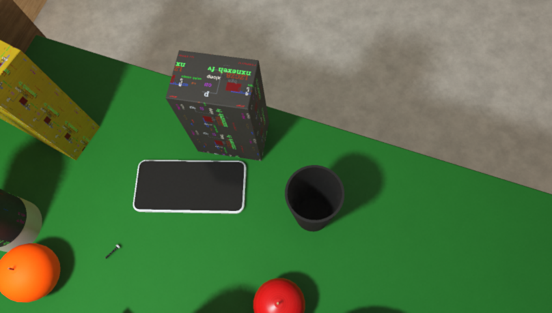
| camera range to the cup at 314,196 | 65 cm |
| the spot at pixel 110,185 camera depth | 69 cm |
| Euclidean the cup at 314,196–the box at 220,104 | 21 cm |
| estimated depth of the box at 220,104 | 52 cm |
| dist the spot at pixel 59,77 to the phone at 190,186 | 30 cm |
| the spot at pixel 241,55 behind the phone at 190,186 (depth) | 108 cm |
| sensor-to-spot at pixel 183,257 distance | 65 cm |
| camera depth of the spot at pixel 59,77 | 75 cm |
